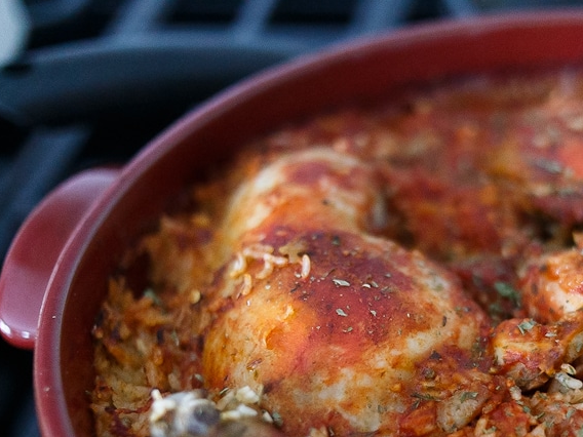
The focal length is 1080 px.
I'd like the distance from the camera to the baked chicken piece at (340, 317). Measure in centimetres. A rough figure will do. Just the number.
36
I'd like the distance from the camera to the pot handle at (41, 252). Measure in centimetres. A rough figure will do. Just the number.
39
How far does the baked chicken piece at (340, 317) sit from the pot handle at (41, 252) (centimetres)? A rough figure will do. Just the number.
12
